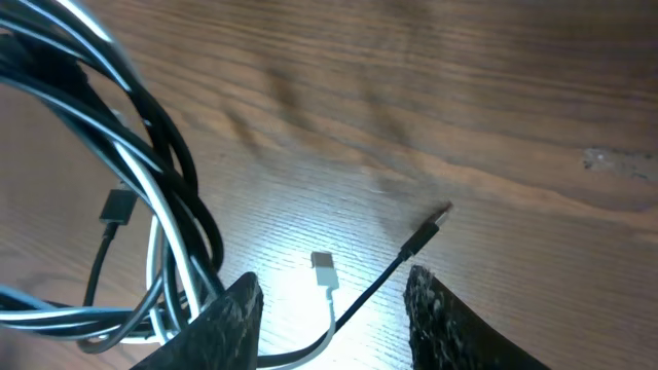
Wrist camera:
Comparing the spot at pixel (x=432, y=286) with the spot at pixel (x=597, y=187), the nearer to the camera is the spot at pixel (x=432, y=286).
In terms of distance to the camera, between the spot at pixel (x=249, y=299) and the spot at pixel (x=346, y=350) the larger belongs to the spot at pixel (x=346, y=350).
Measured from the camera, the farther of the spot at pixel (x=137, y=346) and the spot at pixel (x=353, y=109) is the spot at pixel (x=137, y=346).
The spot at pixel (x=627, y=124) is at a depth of 21 cm.
